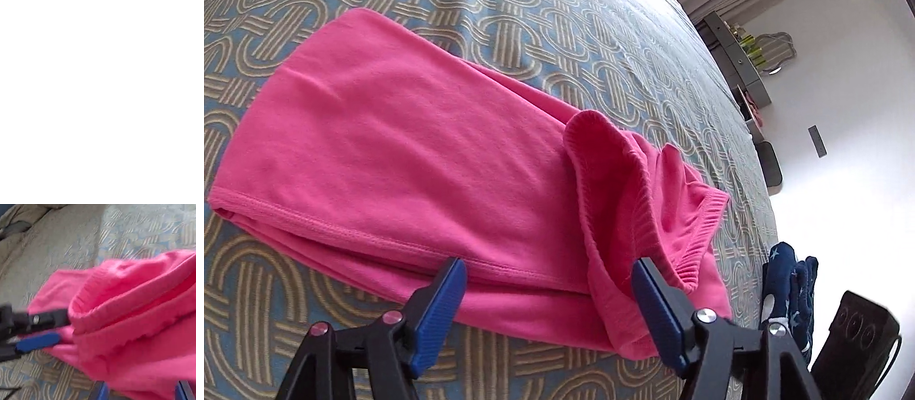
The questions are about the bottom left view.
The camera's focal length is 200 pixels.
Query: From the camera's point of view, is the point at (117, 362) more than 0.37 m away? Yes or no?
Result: no
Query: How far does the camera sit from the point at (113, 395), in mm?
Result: 190 mm
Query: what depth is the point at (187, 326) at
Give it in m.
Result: 0.160 m
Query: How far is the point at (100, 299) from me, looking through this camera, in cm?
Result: 22.1 cm
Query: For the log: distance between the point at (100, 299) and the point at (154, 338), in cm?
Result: 7.6 cm
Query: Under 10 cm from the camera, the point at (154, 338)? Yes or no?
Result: no
